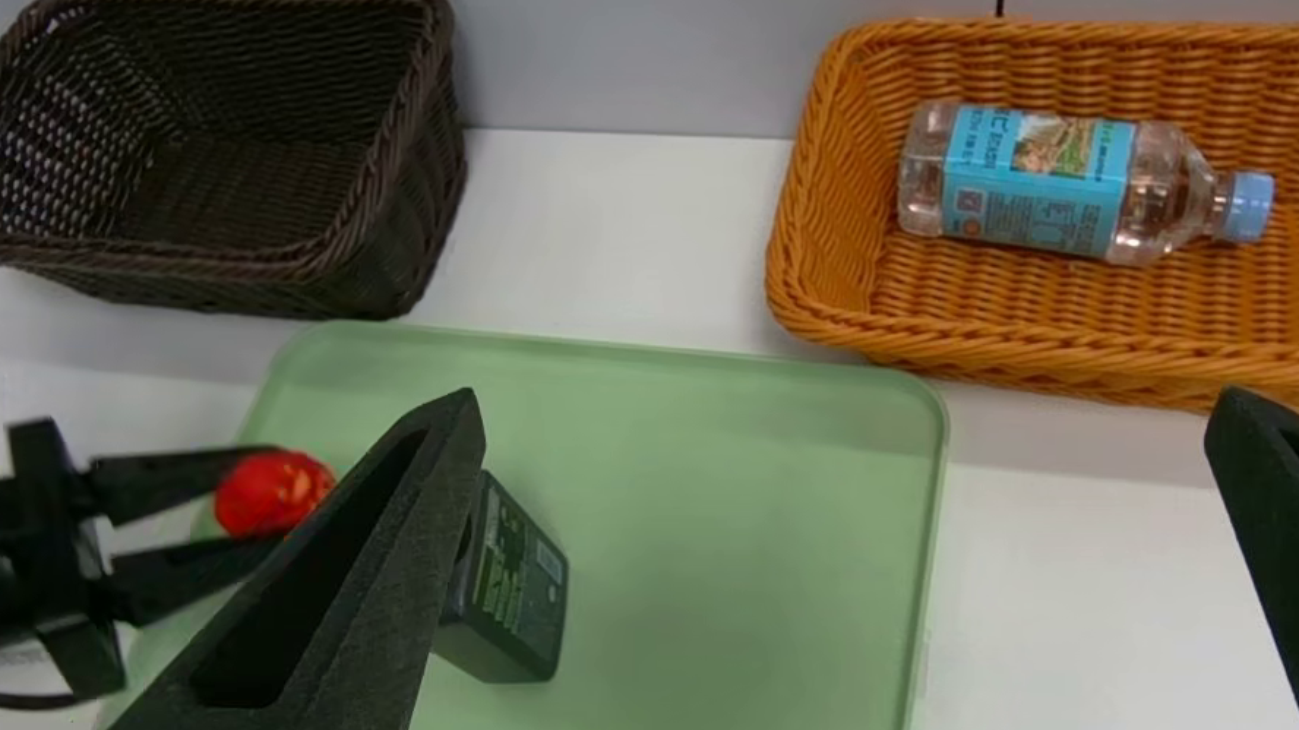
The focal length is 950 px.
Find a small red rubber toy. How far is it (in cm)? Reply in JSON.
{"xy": [280, 480], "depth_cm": 38.3}
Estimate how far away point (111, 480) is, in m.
0.373
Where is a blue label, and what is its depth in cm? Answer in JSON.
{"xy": [1034, 187], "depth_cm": 45.1}
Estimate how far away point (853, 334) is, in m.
0.401
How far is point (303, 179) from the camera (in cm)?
61.3
